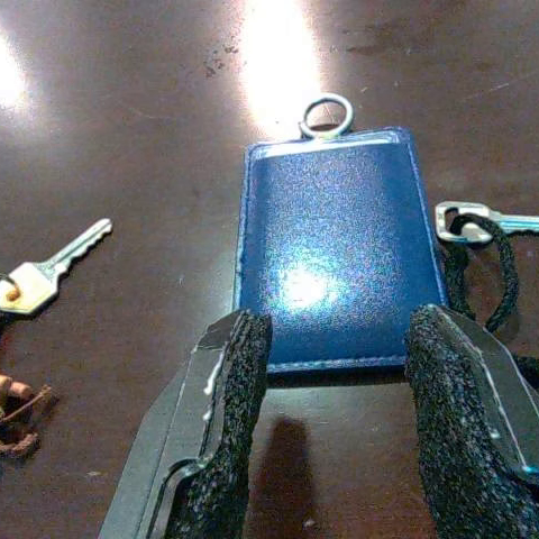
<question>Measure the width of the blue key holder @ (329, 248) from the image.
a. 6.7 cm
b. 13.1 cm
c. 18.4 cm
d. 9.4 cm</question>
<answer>a.</answer>
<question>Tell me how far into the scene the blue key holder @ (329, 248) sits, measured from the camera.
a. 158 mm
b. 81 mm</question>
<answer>a.</answer>
